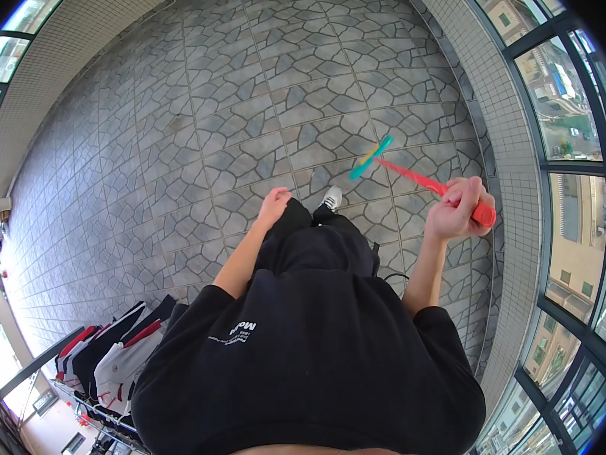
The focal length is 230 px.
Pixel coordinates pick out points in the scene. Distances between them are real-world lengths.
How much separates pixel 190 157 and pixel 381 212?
55.54 inches

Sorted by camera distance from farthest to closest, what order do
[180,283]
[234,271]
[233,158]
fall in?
1. [180,283]
2. [233,158]
3. [234,271]

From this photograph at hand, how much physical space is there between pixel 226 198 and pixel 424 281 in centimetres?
145.5

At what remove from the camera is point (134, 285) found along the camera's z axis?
1752mm

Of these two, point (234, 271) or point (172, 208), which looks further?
point (172, 208)

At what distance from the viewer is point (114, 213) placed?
1.63 m

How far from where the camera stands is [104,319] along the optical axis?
6.185 feet

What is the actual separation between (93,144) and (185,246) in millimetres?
1615

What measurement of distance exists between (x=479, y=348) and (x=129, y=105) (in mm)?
3922

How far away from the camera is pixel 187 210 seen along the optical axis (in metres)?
1.61

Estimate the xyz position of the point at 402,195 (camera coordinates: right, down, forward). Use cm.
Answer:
(68.1, -22.1, 148.1)

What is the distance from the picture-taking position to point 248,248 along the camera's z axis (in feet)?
1.68

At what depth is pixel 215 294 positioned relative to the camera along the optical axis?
1.321 feet

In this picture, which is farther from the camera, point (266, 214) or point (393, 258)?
point (393, 258)

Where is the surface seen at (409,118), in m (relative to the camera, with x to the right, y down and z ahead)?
(0.750, -0.768, 1.385)

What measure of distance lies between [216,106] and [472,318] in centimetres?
264.5

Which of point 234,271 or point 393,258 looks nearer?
point 234,271

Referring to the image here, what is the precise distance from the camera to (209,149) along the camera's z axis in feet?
4.93

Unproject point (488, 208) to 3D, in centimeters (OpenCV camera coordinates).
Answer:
(21.0, -2.5, 20.0)

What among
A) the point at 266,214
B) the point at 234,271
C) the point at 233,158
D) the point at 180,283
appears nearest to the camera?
the point at 234,271

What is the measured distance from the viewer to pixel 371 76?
1.33 metres

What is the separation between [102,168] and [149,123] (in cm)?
71.6

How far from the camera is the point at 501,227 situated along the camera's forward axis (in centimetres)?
134.2
